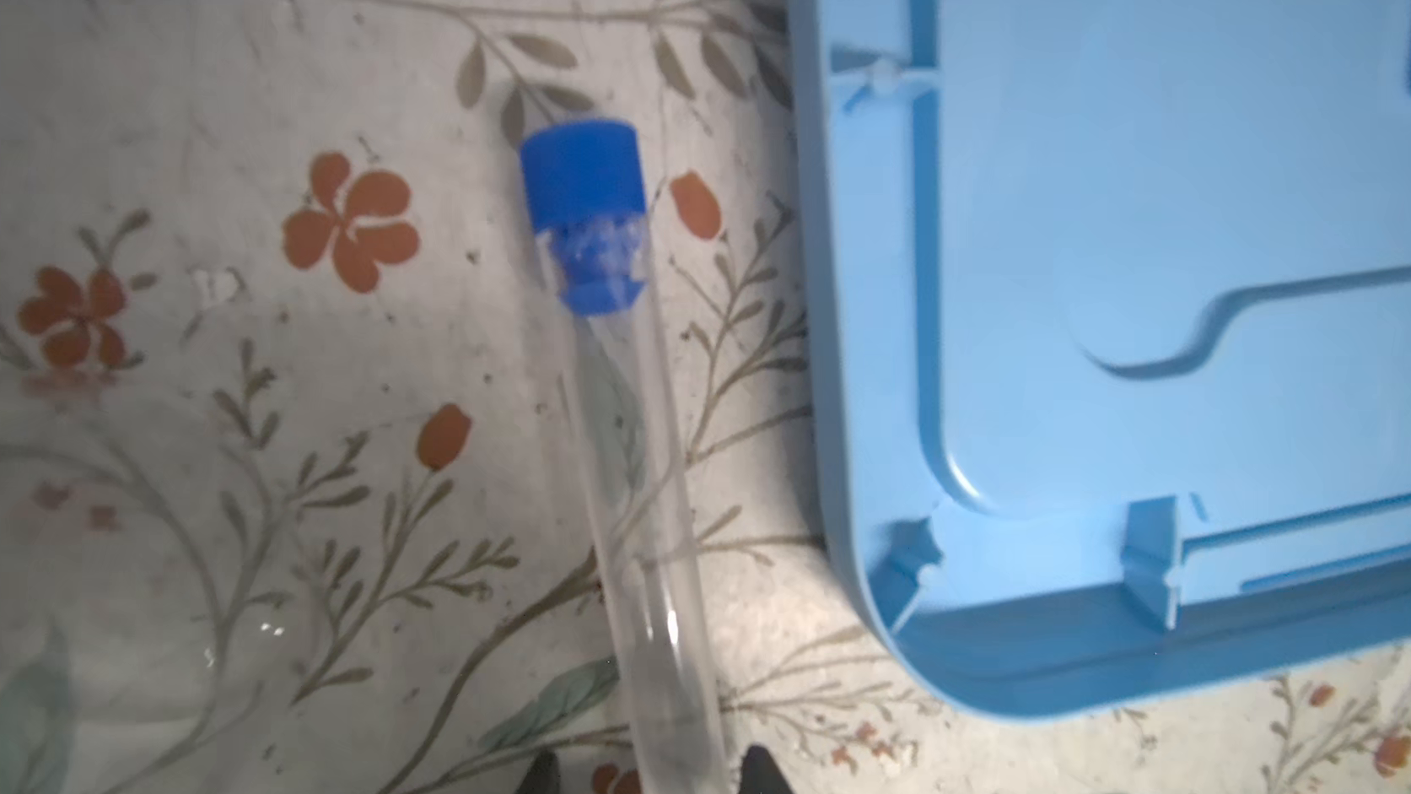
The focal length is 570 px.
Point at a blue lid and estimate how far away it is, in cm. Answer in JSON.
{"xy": [589, 188], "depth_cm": 6.9}
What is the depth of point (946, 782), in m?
0.11
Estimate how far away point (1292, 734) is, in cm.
12.9
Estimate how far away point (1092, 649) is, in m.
0.10
